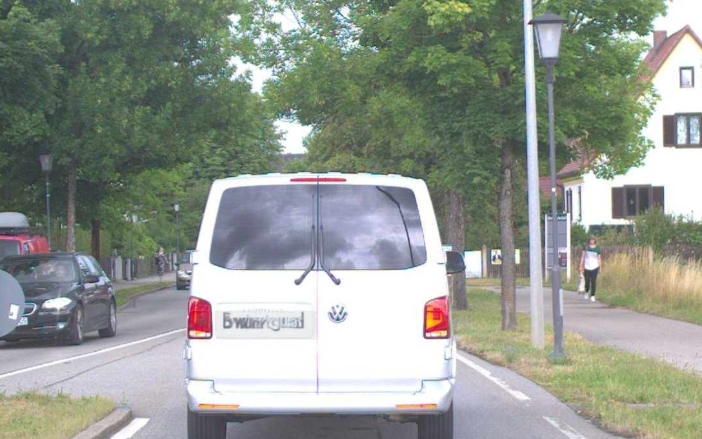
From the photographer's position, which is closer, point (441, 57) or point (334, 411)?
point (334, 411)

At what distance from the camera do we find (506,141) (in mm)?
34262

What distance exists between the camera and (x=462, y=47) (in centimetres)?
3326

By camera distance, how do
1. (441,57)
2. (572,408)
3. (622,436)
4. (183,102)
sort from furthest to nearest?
(183,102)
(441,57)
(572,408)
(622,436)

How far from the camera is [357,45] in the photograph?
4450 cm

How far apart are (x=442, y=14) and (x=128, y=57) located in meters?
26.6

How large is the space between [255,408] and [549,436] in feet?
11.6

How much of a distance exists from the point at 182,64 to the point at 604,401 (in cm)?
3882

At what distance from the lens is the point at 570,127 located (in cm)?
3323

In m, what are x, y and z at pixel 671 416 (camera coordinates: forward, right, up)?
(18.69, 2.71, -1.66)

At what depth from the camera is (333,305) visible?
14.4 meters

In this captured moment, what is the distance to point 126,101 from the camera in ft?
188

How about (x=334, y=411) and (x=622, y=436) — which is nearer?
(x=334, y=411)

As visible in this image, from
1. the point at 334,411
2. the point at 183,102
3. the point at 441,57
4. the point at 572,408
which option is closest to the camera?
the point at 334,411

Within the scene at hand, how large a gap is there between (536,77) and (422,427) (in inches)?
884

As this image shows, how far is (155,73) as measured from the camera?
58.7 m

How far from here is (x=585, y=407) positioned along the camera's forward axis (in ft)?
66.3

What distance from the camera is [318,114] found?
46413mm

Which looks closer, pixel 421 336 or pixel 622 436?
pixel 421 336

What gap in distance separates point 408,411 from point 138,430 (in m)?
3.88

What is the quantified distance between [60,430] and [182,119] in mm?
42239

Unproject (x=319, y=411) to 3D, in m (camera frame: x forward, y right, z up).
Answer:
(14.27, -0.20, -1.23)

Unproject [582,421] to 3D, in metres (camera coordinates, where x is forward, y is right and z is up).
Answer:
(18.59, 1.95, -1.69)
